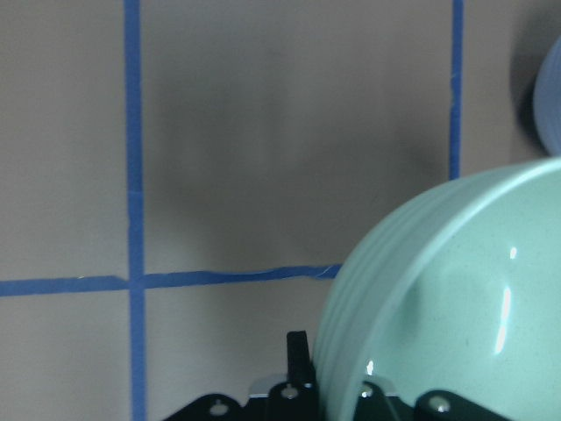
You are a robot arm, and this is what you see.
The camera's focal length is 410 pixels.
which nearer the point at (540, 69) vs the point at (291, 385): point at (291, 385)
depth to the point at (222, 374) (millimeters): 288
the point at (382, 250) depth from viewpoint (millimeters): 126
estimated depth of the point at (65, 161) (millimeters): 258
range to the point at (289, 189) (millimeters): 293
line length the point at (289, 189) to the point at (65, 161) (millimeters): 148
